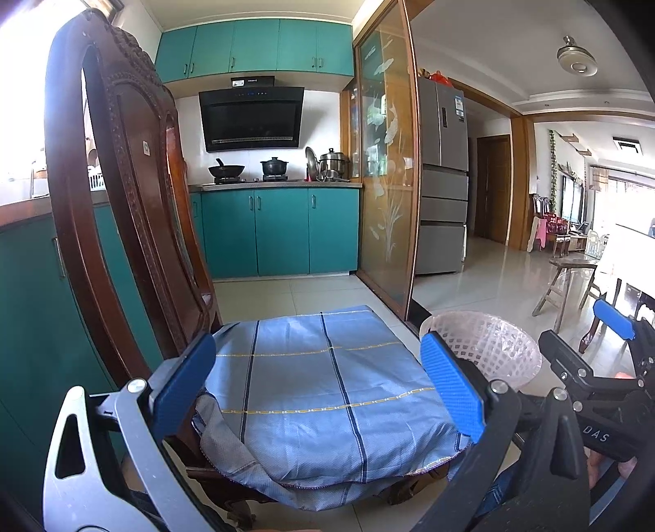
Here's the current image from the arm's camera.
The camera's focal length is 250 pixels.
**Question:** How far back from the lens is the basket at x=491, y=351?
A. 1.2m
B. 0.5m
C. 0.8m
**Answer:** B

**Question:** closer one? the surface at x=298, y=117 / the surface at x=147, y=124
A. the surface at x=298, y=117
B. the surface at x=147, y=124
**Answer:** B

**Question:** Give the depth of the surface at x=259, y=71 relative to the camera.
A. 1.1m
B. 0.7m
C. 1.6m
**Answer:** C

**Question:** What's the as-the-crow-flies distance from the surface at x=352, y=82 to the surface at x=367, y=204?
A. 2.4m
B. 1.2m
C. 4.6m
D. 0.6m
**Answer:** B

